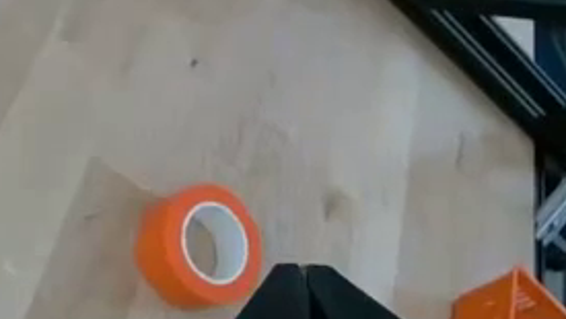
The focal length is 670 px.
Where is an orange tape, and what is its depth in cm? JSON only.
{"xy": [194, 289], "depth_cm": 32.5}
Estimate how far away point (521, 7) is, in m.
0.552
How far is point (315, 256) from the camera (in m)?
0.420
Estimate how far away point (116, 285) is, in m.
0.324
